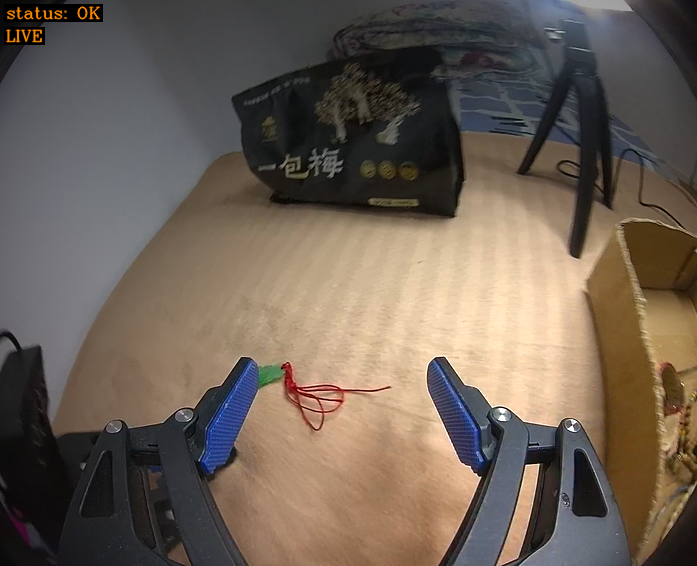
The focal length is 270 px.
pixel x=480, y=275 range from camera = 0.177m
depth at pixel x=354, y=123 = 0.200m
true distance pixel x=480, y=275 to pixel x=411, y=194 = 0.093m
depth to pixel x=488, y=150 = 0.279m
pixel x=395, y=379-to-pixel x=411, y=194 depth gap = 0.067m
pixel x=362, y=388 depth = 0.153m
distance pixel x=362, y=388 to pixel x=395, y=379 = 0.021m
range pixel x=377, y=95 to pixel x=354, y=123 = 0.035m
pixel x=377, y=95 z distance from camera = 0.172m
